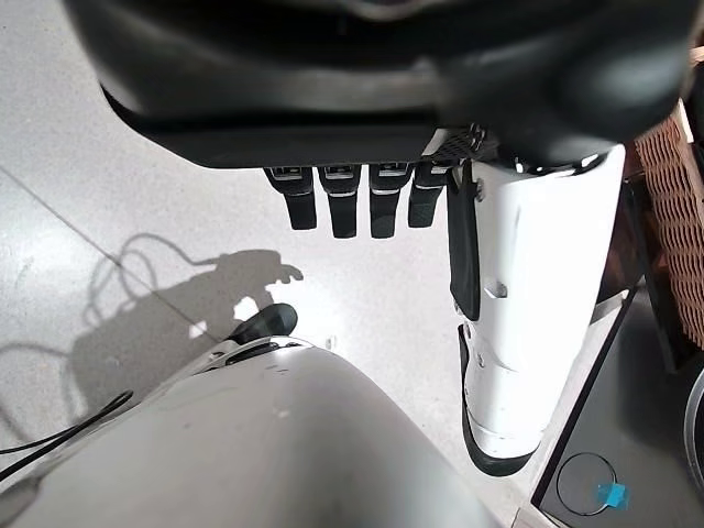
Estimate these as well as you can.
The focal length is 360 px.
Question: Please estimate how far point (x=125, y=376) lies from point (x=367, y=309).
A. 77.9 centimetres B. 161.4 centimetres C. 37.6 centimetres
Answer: C

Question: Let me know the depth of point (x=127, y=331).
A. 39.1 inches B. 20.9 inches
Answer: B

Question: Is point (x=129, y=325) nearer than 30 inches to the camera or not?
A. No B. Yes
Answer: B

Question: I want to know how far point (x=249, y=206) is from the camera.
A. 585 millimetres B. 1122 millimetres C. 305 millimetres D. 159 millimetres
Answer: A

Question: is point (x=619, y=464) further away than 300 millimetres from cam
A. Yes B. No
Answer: A

